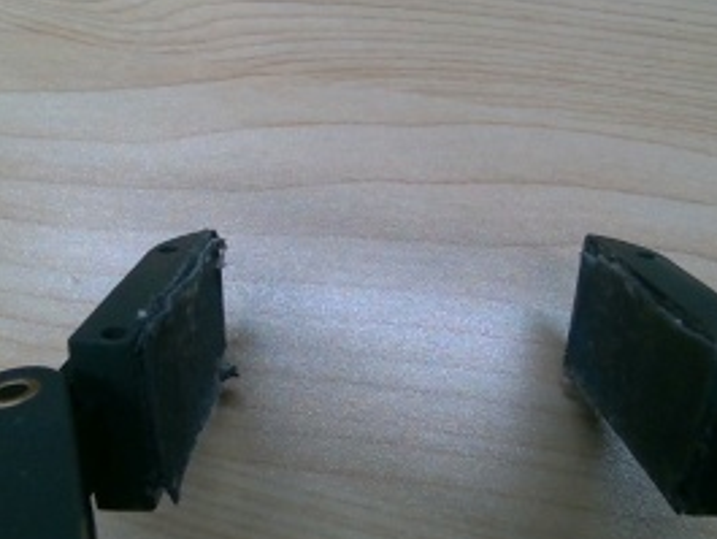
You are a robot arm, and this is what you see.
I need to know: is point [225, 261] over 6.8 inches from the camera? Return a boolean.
false

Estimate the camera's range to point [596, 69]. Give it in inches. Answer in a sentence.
The distance between the lens and point [596, 69] is 5.6 inches.

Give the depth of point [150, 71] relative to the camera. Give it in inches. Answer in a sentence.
Point [150, 71] appears at a camera distance of 5.4 inches.

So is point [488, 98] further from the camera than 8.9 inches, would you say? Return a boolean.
false

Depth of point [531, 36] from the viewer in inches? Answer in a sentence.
Point [531, 36] lies at roughly 5.8 inches from the camera.

